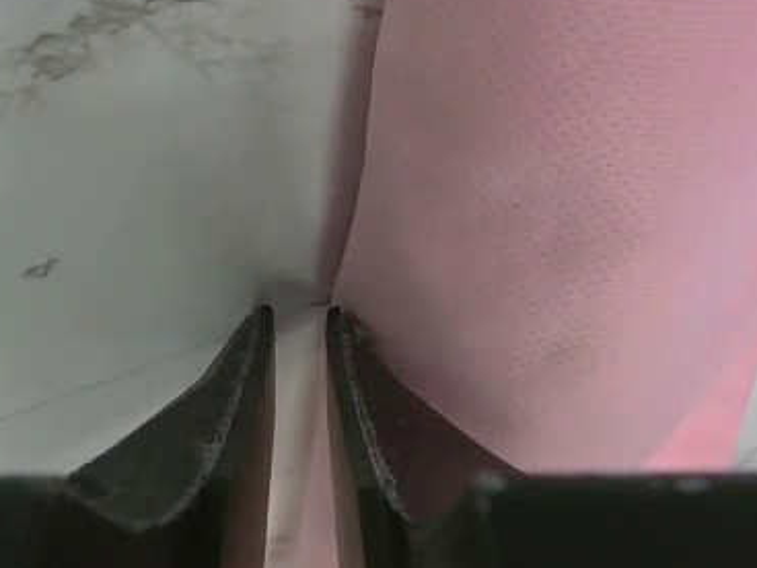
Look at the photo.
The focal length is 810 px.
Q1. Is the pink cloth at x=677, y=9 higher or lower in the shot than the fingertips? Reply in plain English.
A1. The pink cloth at x=677, y=9 is higher in the shot.

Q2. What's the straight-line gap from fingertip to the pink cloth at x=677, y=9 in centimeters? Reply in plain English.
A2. 8.4 centimeters.

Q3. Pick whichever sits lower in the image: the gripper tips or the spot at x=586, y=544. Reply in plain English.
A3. In the image, the spot at x=586, y=544 appears lower than the gripper tips.

